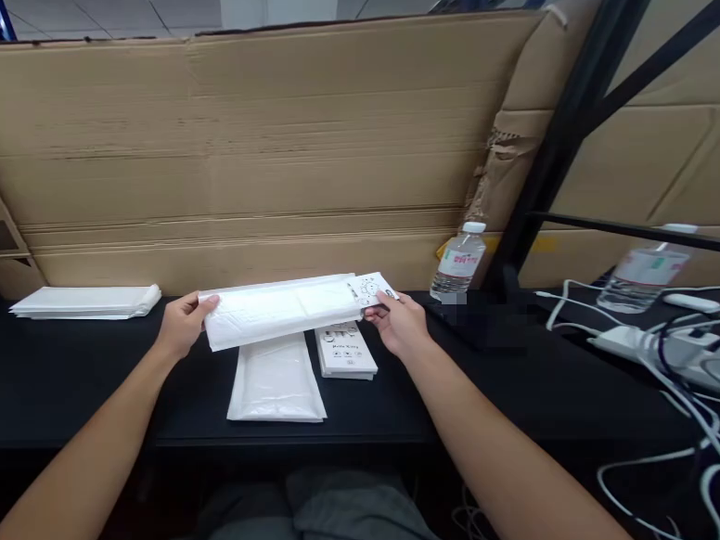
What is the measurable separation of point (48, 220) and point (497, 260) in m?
0.95

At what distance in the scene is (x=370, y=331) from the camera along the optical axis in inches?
19.26

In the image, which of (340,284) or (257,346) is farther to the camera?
(340,284)

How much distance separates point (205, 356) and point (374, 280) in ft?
1.00

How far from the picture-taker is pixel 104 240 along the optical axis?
45.7 cm

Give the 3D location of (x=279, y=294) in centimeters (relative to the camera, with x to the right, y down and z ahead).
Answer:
(-11.3, 4.7, 40.2)

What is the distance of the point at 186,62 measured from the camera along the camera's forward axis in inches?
14.98

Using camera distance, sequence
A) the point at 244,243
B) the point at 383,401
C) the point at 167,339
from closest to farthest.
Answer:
the point at 167,339, the point at 383,401, the point at 244,243

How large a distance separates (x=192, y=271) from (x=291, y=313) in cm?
30.9

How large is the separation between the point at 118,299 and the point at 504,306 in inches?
31.29

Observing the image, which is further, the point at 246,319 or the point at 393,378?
the point at 393,378

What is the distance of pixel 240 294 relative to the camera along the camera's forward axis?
372 millimetres

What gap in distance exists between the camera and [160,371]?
278 mm

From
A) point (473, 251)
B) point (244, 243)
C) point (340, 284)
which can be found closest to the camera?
point (340, 284)

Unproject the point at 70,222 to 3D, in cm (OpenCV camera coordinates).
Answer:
(-56.3, -12.6, 41.7)

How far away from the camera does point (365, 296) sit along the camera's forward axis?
1.549ft

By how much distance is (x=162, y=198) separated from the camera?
0.47m

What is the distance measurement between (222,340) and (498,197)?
24.21 inches

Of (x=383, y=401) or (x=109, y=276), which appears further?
(x=109, y=276)

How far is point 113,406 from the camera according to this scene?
0.756 ft

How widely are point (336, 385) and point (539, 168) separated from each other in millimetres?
611

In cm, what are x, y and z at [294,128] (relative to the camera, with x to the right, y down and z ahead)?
(-11.1, -33.1, 49.2)

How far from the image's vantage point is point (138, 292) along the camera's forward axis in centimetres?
47.4
